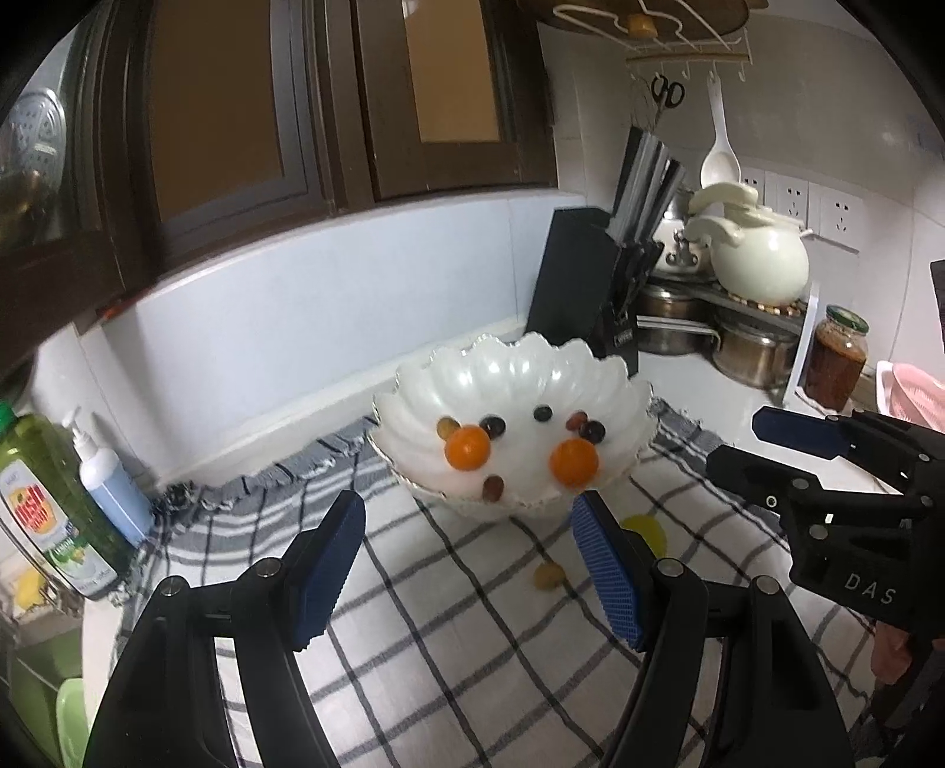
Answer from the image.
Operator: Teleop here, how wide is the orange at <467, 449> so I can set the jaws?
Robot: 4.4 centimeters
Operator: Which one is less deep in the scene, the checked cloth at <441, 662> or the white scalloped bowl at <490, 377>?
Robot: the checked cloth
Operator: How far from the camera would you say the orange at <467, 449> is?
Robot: 33.9 centimeters
